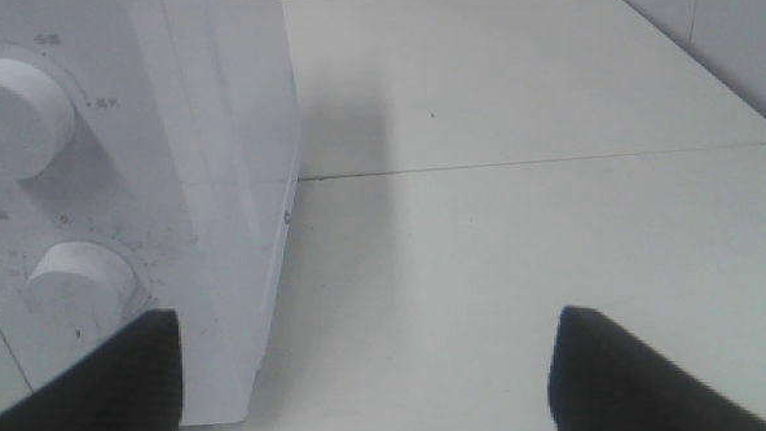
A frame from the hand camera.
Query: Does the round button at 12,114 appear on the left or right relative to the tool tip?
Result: left
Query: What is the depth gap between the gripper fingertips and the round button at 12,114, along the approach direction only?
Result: 9.7 cm
